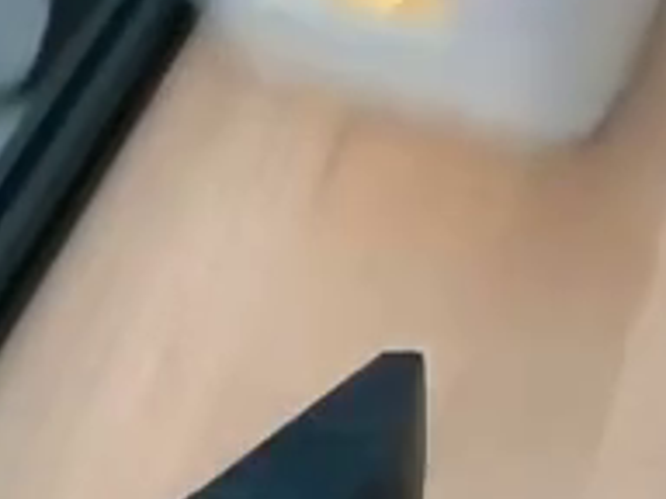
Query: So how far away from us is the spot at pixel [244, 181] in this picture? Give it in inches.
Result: Roughly 12.8in.
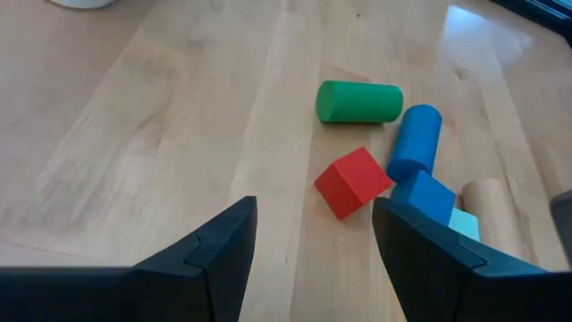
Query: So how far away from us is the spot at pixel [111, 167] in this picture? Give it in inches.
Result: Roughly 6.2in.
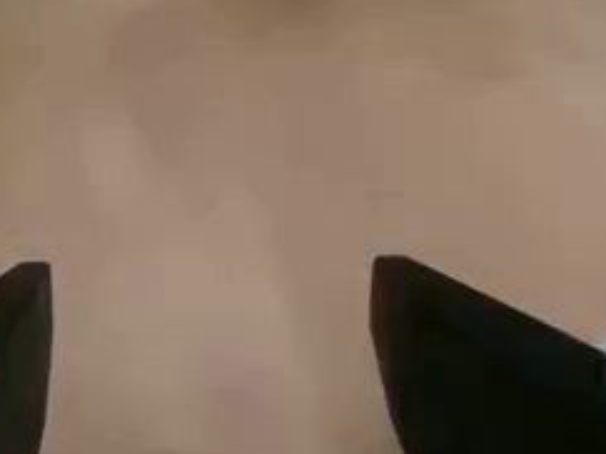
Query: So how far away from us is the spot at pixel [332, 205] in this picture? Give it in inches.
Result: Roughly 9.7in.
